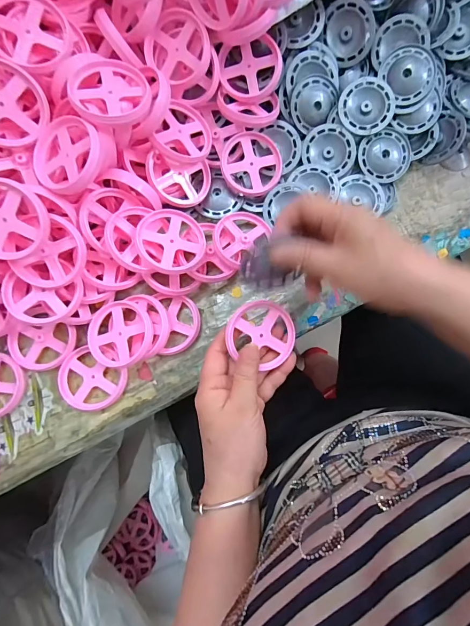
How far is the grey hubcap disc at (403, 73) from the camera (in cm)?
36.9
